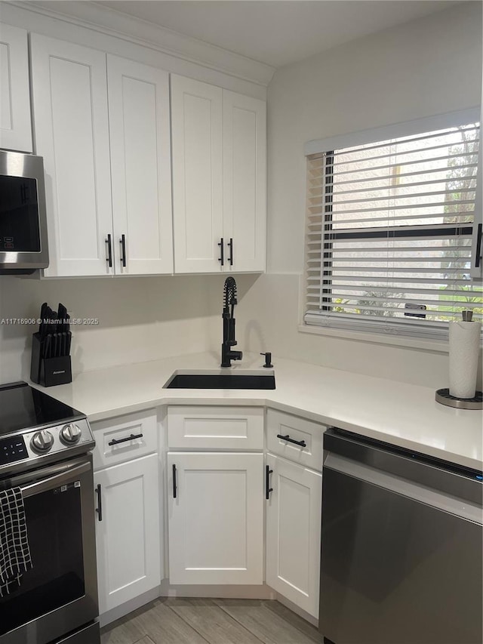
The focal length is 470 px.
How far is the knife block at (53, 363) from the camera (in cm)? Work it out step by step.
Opposite edges: (49, 334), (49, 387)
Real span ≈ 23.3 cm
Span in pixels = 387 - 334 = 53 px
Distance from the camera = focal length × real span / span in pixels = 470 × 23.3 / 53 = 206.6 cm
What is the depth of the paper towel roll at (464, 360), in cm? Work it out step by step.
Opposite edges: (464, 321), (464, 399)
Real span ≈ 29.6 cm
Span in pixels = 399 - 321 = 78 px
Distance from the camera = focal length × real span / span in pixels = 470 × 29.6 / 78 = 178.4 cm
